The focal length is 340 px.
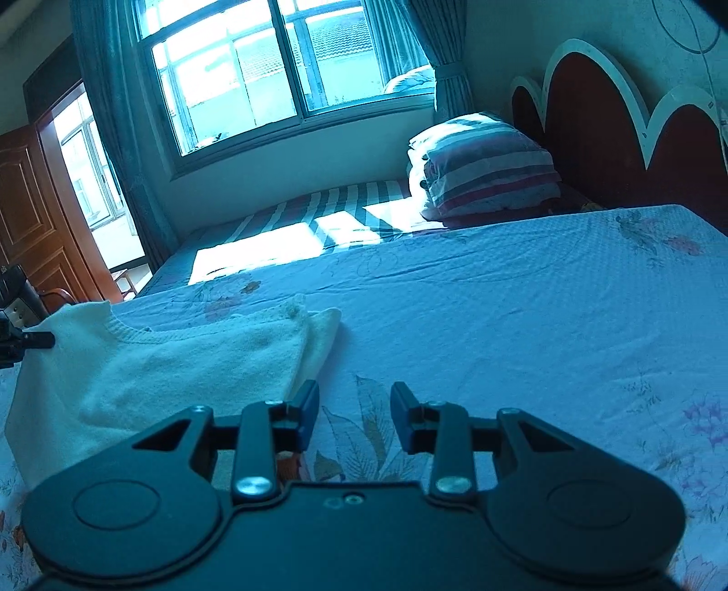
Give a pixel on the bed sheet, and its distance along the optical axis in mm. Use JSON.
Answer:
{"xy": [523, 327], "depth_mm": 260}

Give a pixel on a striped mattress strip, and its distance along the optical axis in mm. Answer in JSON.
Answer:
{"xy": [296, 219], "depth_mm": 1521}

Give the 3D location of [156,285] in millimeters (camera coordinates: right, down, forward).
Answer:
(-864, -104, 1275)

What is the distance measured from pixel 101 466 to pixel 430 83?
2223mm

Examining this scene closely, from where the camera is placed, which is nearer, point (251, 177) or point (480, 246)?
point (480, 246)

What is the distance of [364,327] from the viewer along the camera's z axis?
1.028 feet

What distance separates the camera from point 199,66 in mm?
1476

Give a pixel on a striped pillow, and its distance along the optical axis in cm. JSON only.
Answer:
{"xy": [482, 177], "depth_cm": 100.2}

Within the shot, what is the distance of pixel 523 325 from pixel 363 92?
7.994ft

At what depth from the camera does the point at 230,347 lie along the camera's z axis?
30.4 cm

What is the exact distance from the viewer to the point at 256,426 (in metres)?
0.083

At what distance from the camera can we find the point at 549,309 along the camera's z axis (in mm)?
268

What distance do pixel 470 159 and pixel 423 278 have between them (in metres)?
0.850

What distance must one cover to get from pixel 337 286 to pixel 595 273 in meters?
0.291

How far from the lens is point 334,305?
359 millimetres

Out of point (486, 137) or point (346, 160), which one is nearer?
point (486, 137)

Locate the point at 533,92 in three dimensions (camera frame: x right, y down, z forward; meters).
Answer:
(0.786, -0.963, 1.123)

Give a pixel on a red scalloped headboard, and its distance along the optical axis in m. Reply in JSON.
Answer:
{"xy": [604, 136], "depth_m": 0.770}

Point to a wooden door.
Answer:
[31, 219]

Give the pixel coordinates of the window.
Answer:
[273,73]

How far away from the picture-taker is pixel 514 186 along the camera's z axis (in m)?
0.999

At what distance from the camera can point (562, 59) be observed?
0.796 meters

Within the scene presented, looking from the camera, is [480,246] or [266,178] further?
[266,178]
